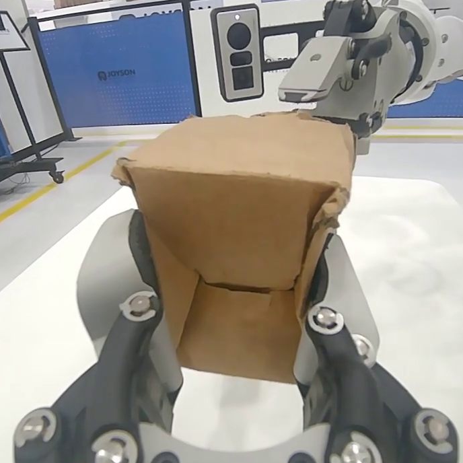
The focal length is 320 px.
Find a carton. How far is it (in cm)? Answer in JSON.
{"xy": [239, 185], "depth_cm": 10.0}
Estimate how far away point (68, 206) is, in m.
2.02
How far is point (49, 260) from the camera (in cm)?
41.7
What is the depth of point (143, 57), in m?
2.83
